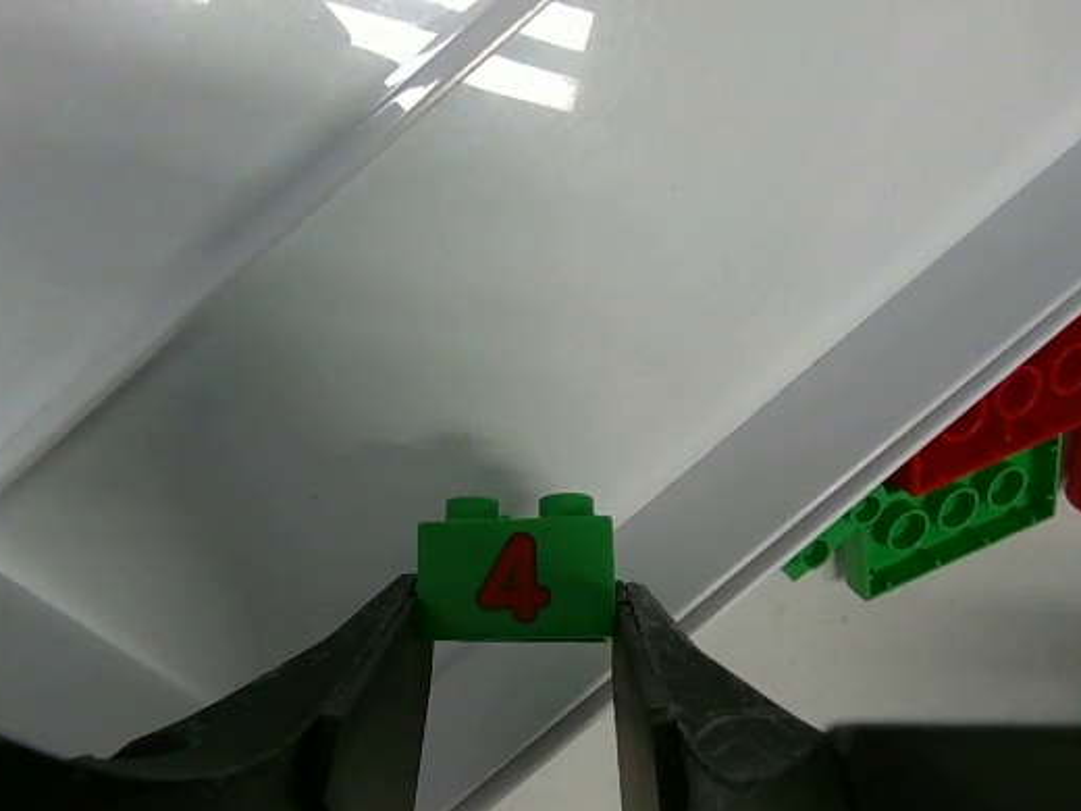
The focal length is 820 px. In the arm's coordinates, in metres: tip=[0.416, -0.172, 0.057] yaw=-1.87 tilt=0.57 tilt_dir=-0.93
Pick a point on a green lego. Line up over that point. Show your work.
Green lego: at (499, 577)
Going straight down, the gripper lands at: (522, 598)
Offset right in the image: about -0.008 m
Offset up in the image: about 0.012 m
Image right, in the arm's axes = (cos(yaw), sin(yaw)) = (cos(-1.87), sin(-1.87)) = (-0.295, -0.956)
Image up, in the arm's axes = (-sin(yaw), cos(yaw)) = (0.956, -0.295)
Move = offset right * image right + offset up * image up = -0.008 * (-0.295, -0.956) + 0.012 * (0.956, -0.295) = (0.014, 0.004) m
Target = tip + move = (0.416, -0.172) + (0.014, 0.004) = (0.430, -0.168) m
Distance to move = sqrt(0.014^2 + 0.004^2) = 0.015 m
Already lined up (within 0.02 m)? 0.015 < 0.02, so yes
